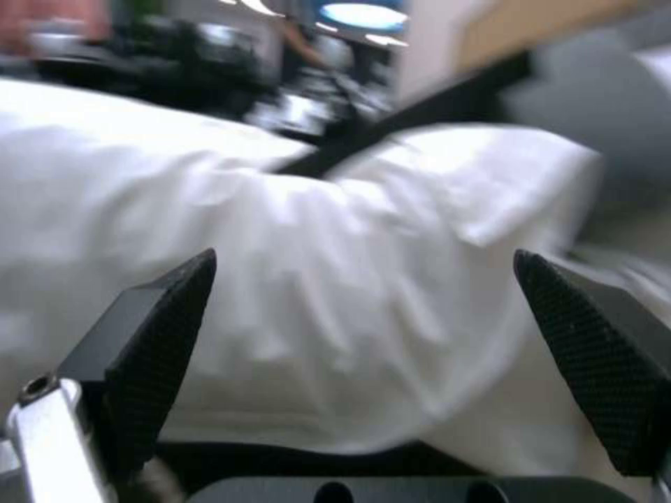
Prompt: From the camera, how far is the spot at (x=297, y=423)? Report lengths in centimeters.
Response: Close to 36 centimeters.

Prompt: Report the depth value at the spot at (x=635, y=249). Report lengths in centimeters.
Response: The spot at (x=635, y=249) sits about 40 centimeters away.

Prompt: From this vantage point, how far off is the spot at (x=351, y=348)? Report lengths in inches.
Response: Around 13 inches.

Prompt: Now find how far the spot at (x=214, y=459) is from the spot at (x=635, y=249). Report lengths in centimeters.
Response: My estimate is 53 centimeters.

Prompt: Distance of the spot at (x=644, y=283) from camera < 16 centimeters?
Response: No.

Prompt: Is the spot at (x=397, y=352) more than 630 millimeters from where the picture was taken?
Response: No.

